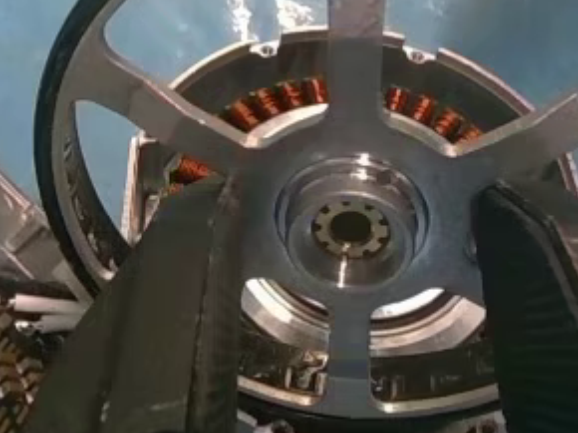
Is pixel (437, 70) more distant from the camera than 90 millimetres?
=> yes
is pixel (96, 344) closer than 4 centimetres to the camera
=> no
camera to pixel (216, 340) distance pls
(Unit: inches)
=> Maybe 2.7 inches.
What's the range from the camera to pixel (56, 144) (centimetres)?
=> Looks like 10.9 centimetres.
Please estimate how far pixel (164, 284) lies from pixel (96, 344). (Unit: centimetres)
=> Roughly 0.8 centimetres.
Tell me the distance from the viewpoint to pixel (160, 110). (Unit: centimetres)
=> About 9.7 centimetres.
